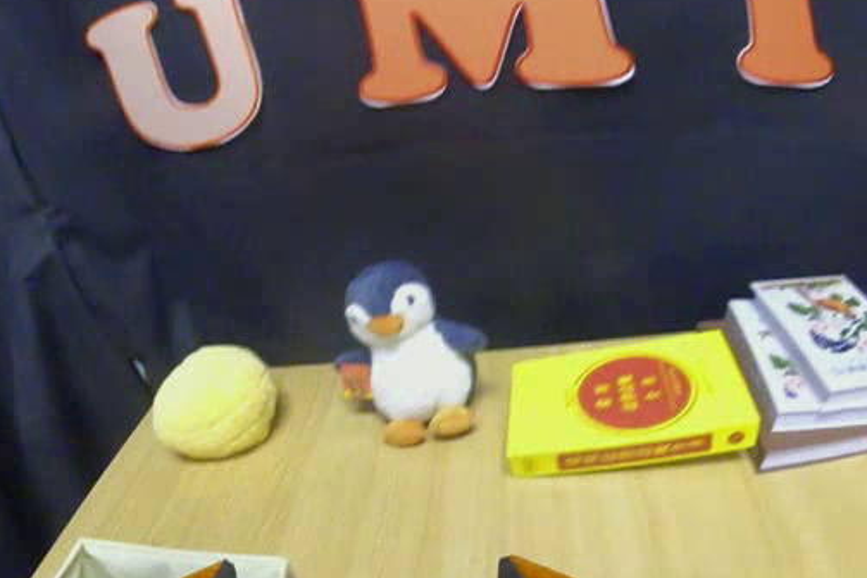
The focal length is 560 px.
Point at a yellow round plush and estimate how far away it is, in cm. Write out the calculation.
Position in the image: (218, 390)
Edge pixels: (154, 402), (274, 402)
Size in pixels = 274 - 154 = 120 px
Actual size ~ 14.8 cm
Distance from the camera = focal length * actual size / size in pixels = 560 * 14.8 / 120 = 69.1 cm
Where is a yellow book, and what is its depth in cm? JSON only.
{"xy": [640, 402], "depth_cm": 52.9}
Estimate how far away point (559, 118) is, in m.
0.622
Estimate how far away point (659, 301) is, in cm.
73.7
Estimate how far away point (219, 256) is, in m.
0.921
